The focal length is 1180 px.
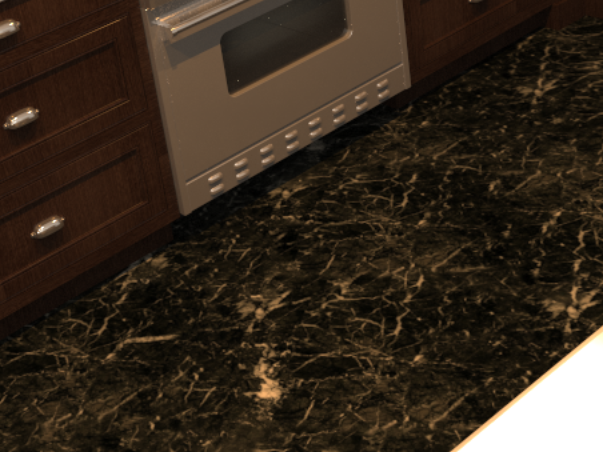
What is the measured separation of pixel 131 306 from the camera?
3.08 meters

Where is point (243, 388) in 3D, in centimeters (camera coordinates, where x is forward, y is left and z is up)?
(277, 14, -36)

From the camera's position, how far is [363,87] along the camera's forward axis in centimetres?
354

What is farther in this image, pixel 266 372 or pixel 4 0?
pixel 266 372

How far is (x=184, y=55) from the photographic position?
3.02 m

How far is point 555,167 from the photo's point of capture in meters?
3.41

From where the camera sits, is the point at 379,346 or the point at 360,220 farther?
the point at 360,220

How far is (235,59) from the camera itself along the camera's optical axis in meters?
3.17

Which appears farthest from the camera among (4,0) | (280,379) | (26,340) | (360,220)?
(360,220)

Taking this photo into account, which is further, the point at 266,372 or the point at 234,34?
the point at 234,34

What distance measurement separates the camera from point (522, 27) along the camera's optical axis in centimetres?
412

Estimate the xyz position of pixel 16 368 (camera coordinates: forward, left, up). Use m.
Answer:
(2.91, 0.69, -0.35)

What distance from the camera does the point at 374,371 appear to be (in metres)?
2.78

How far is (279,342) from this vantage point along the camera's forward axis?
290cm

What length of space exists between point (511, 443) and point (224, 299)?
184 cm

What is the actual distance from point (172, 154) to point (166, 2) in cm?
43

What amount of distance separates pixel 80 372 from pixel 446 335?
33.9 inches

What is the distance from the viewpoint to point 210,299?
3.07m

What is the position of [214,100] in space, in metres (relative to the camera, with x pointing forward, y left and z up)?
(3.14, 0.23, 0.33)

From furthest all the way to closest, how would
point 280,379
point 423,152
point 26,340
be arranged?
point 423,152 → point 26,340 → point 280,379

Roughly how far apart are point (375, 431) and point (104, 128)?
0.97 meters

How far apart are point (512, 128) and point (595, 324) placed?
93cm

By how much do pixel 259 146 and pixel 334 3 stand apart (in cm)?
47
